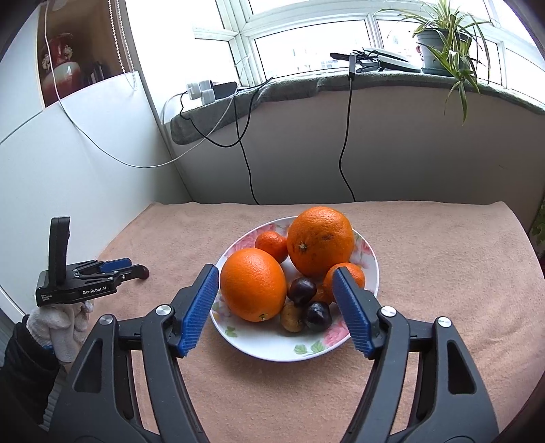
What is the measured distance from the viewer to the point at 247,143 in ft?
1.500

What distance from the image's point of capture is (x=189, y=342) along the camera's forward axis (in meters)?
0.068

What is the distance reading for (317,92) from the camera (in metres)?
0.342

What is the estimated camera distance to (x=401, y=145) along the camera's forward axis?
344mm

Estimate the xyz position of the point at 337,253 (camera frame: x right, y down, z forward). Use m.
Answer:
(0.057, 0.034, 0.182)

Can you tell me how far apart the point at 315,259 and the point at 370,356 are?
0.423ft

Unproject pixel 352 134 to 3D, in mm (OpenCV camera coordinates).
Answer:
(153, -157, 369)

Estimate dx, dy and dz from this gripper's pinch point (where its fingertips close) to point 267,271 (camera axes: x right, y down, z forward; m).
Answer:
(-0.006, 0.012, 0.048)

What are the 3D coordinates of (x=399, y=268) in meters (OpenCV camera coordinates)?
(0.141, 0.059, 0.200)

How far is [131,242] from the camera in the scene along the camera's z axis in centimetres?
39.5

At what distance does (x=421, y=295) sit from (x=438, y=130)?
332mm

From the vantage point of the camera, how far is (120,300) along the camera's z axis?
10.15 inches

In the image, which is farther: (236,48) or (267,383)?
(236,48)

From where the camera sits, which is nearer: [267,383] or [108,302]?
[267,383]

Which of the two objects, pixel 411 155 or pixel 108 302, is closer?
pixel 108 302

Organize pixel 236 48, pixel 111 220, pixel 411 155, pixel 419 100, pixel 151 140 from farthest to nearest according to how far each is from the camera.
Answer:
1. pixel 236 48
2. pixel 151 140
3. pixel 111 220
4. pixel 411 155
5. pixel 419 100

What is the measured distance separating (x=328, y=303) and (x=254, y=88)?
452 mm

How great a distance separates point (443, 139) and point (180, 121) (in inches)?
24.81

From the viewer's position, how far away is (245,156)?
0.480m

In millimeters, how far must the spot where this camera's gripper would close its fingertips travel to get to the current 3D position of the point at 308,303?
64

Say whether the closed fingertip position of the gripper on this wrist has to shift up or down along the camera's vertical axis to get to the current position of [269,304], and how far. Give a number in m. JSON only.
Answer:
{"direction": "down", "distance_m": 0.039}

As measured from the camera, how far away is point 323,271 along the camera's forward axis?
0.616ft

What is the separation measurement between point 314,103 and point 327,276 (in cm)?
32.8

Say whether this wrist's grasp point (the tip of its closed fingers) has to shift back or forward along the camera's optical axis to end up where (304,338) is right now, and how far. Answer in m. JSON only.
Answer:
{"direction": "forward", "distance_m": 0.028}

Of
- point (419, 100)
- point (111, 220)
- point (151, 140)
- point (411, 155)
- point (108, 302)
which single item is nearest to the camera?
point (108, 302)

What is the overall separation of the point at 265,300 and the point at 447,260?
21.4cm

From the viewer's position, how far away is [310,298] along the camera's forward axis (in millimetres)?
173
